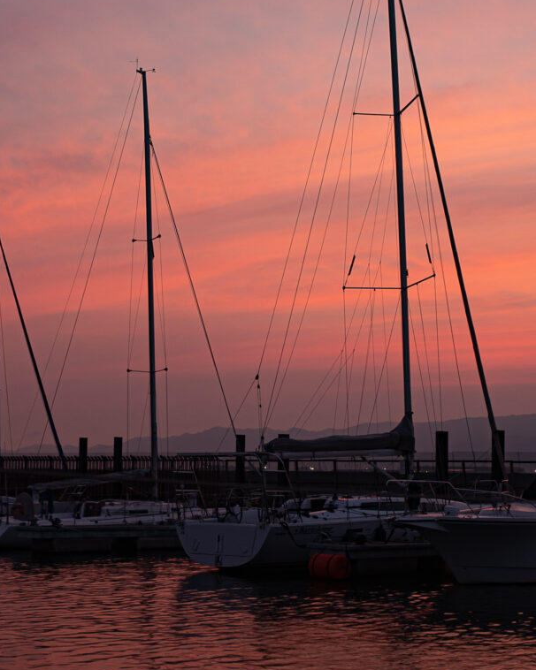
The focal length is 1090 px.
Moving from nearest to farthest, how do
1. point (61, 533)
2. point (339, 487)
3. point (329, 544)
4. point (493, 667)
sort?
point (493, 667) → point (329, 544) → point (61, 533) → point (339, 487)

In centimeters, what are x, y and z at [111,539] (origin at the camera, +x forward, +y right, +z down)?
(3272, -468, 615)

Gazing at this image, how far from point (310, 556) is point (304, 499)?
3460 mm

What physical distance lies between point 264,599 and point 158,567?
24.5ft

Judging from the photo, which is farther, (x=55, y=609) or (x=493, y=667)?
(x=55, y=609)

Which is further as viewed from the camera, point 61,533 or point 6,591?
point 61,533

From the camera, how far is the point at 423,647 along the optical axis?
1654 centimetres

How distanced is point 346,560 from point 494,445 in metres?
6.56

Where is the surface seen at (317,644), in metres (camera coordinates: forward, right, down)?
(16.97, 0.78, 4.87)

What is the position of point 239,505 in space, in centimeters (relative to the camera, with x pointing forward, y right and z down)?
(2961, -78, 464)

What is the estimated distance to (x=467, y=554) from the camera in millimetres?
23140

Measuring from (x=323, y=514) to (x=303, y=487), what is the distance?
62.1ft

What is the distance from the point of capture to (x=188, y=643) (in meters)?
17.4

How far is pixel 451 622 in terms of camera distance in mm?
19009

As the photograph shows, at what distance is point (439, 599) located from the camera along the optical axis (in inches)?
866

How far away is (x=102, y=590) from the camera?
2411cm

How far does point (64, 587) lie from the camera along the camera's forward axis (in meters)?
24.7

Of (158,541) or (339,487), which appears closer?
(158,541)

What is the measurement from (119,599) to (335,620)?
533 centimetres

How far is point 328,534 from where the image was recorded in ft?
87.6

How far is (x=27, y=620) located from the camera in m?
19.9

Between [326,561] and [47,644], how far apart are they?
923 centimetres

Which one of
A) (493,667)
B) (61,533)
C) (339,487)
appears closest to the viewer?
(493,667)
